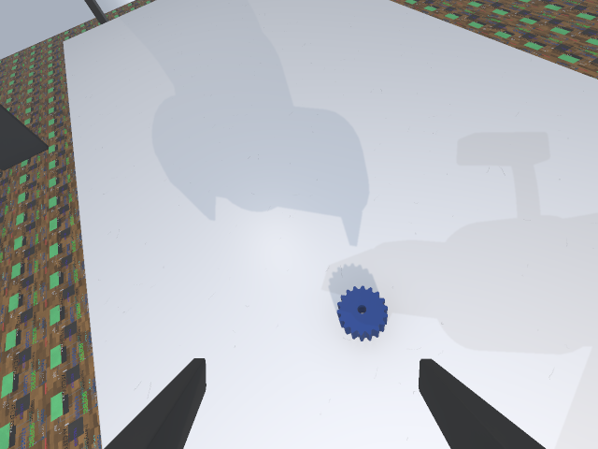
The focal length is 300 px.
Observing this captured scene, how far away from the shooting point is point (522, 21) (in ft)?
5.651

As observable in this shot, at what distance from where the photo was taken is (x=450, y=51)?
423mm

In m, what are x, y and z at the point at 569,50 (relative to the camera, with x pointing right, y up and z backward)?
(1.348, 0.869, -1.513)

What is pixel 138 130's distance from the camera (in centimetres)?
47.5

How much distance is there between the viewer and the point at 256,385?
0.236 metres

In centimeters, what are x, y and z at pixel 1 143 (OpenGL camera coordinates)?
(-182.8, 49.7, -186.5)

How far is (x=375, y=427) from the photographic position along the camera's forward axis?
0.206m

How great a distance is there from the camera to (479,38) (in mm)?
427

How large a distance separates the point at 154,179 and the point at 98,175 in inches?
3.90

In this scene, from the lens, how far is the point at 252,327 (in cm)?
26.2

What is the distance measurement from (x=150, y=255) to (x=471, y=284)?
0.312 metres

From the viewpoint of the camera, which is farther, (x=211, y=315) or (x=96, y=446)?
(x=96, y=446)

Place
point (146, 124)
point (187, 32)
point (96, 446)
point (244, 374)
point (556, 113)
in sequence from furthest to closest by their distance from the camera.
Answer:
point (96, 446), point (187, 32), point (146, 124), point (556, 113), point (244, 374)

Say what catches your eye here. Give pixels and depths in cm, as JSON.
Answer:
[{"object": "gear", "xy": [365, 320], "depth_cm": 22.7}]

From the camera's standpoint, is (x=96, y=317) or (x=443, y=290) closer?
(x=443, y=290)

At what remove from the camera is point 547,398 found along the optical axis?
196mm

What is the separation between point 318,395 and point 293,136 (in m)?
0.293

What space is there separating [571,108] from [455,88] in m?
0.120
